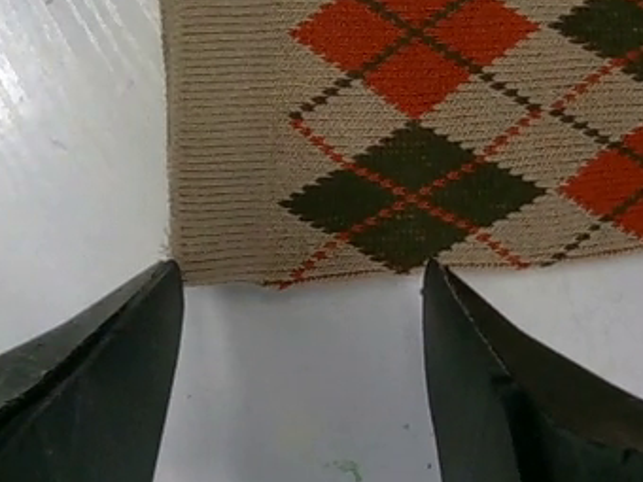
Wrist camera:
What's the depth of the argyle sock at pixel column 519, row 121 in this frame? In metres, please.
0.170 m
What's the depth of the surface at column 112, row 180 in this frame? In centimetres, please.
17.0 cm
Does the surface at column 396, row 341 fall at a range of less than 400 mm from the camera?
yes
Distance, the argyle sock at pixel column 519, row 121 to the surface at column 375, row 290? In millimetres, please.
53 mm
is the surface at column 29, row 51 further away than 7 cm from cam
yes
